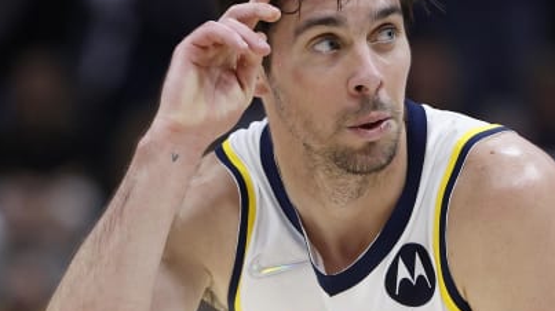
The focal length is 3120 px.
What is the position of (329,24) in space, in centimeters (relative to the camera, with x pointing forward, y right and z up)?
(990, 17, 42)

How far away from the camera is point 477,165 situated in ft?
33.0

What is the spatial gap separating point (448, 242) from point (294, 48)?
82 centimetres

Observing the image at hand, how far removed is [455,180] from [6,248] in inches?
514

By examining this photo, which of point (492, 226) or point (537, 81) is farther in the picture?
point (537, 81)

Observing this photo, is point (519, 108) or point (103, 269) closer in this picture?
point (103, 269)

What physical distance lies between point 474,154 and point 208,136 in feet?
2.84

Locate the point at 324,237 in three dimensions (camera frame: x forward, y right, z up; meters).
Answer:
(10.79, 0.16, -0.28)

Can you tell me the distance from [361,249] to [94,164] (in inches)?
564

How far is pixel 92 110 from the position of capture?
25440mm

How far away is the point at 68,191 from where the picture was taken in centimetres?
2413

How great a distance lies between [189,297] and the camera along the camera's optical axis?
427 inches

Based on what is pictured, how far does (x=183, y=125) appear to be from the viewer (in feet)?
33.1

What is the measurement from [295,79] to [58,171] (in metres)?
14.2

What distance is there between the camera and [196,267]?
35.8 feet

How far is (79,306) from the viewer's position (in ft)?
32.4

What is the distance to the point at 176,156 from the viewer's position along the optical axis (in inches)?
394

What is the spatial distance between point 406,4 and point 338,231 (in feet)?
2.76

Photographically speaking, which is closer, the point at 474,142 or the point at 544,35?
the point at 474,142

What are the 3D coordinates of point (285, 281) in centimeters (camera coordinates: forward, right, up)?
(1070, 3, -43)

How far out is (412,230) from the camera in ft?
33.8
